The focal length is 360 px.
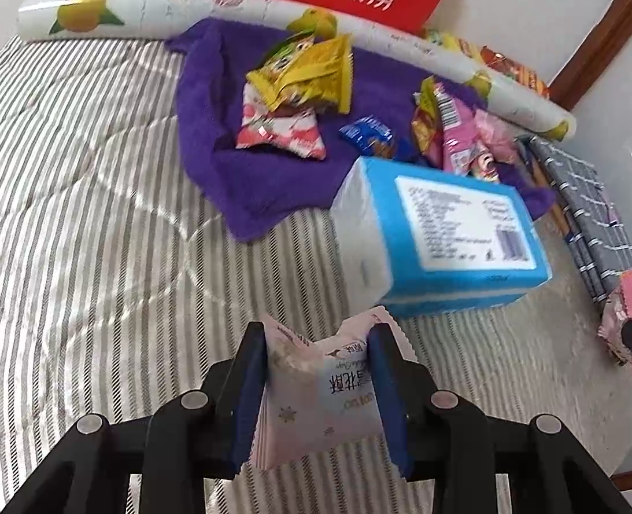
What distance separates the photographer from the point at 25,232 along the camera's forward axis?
16.9 centimetres

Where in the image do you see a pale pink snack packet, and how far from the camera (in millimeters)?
[317,405], 120 millimeters

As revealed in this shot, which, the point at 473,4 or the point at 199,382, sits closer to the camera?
the point at 199,382

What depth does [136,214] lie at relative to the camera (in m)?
0.207

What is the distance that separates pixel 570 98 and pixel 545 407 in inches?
28.64

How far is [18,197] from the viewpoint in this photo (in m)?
0.176

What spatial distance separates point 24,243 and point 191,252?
0.373ft

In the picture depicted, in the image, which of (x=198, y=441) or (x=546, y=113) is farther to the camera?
(x=546, y=113)

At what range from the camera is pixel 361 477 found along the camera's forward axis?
0.174 meters

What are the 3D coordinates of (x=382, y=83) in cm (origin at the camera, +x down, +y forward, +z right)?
(-20.3, 37.6, 7.8)

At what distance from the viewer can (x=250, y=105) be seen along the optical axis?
26.2cm

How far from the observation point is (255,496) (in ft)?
0.497

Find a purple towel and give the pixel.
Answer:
(219, 142)

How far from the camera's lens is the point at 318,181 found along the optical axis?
0.227m

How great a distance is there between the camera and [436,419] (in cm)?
7.0

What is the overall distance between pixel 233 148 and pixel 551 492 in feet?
0.775

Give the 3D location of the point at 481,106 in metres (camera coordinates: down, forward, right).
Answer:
(-0.192, 0.391, 0.213)

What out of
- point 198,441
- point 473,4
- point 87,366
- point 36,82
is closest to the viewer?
point 198,441

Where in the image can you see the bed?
(5, 246)

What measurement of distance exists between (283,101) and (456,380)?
0.233 meters
